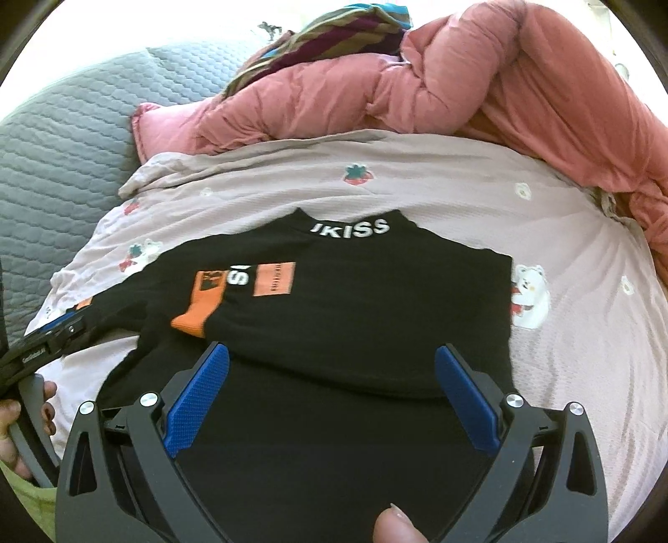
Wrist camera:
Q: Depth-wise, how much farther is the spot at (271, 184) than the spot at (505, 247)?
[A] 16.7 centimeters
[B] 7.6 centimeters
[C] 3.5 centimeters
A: [A]
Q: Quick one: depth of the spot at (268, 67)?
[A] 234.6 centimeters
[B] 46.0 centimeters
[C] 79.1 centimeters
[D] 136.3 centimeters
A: [B]
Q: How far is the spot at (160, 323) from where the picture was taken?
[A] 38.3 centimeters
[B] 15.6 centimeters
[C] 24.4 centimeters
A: [C]
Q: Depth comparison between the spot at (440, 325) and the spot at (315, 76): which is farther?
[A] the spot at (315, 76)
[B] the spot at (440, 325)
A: [A]
